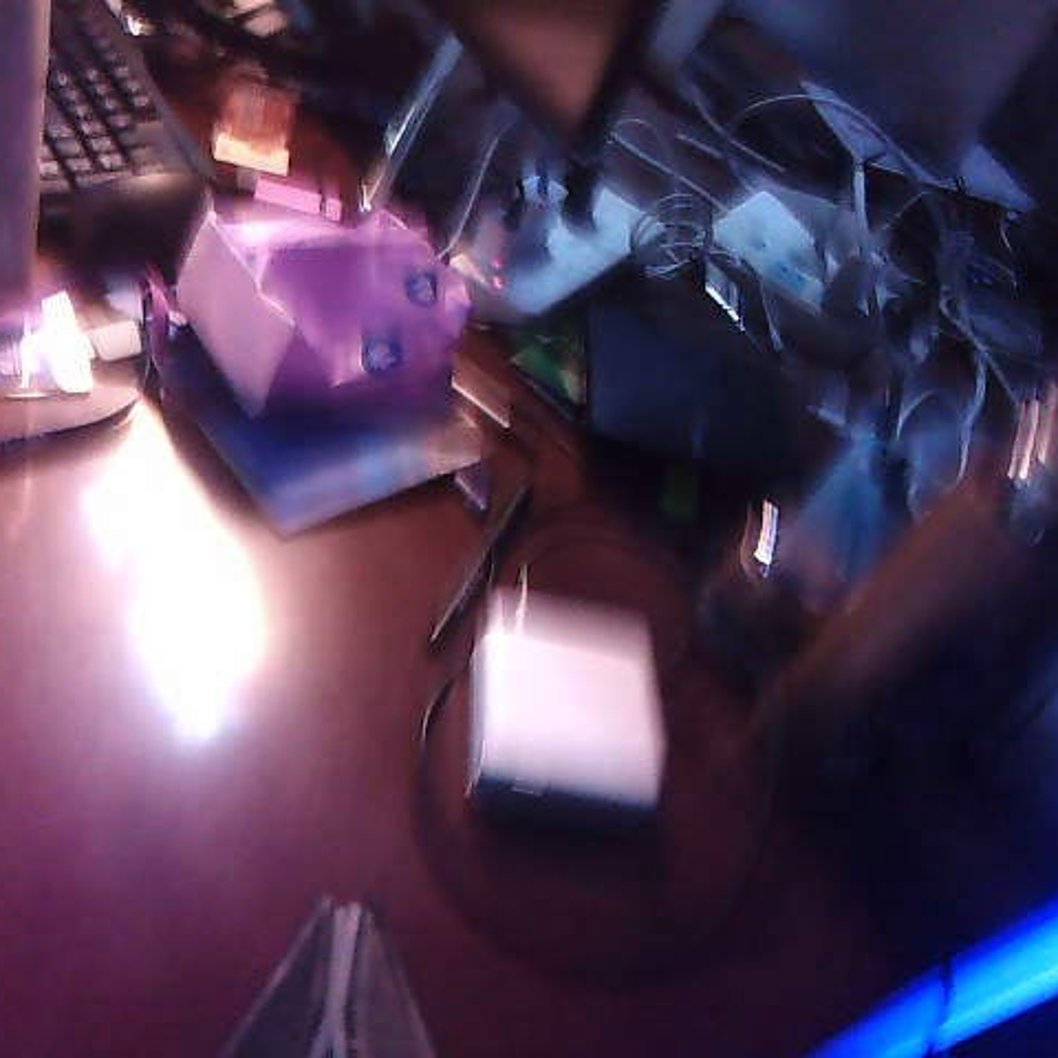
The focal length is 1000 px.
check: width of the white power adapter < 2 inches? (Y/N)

N

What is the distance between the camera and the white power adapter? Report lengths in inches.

17.1

